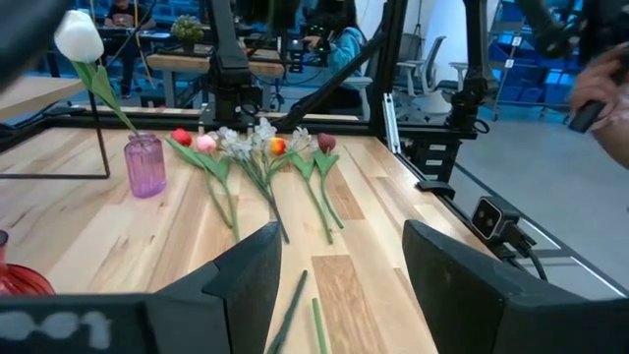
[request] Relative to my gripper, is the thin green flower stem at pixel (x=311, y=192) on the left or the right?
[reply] Left.
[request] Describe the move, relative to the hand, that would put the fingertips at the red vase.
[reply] Left 19.9 centimeters, down 7.5 centimeters, forward 7.0 centimeters.
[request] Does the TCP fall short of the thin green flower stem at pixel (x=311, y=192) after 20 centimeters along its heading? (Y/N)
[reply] Y.
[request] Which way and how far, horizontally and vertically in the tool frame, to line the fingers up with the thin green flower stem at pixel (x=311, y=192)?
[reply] Left 2.0 centimeters, down 13.5 centimeters.
